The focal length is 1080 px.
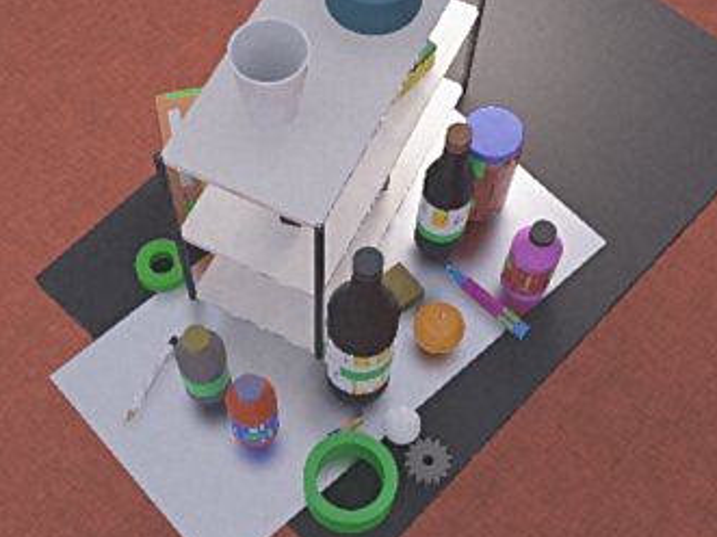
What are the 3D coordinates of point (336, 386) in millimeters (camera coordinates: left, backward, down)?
(25, -1231, 135)

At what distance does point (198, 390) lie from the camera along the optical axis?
3.986 ft

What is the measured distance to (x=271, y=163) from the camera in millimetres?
1028

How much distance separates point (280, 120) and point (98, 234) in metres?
0.42

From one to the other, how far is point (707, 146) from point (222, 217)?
66.0cm

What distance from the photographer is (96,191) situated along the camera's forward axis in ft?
7.88

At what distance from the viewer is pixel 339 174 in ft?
3.36

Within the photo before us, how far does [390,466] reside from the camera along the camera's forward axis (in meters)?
1.18

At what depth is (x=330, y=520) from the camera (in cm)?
116.1

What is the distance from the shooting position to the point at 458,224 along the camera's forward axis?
1.28m

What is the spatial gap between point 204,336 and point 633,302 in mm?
1394

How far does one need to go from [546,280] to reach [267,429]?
37.4cm

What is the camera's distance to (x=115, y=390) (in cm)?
125.7

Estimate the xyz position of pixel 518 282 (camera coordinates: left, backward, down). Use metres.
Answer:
(-0.188, -1.292, 0.017)

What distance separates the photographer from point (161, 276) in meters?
1.30

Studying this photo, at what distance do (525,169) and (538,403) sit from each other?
2.988 feet

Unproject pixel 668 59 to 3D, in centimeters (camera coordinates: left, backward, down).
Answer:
(-41.5, -149.7, -28.0)
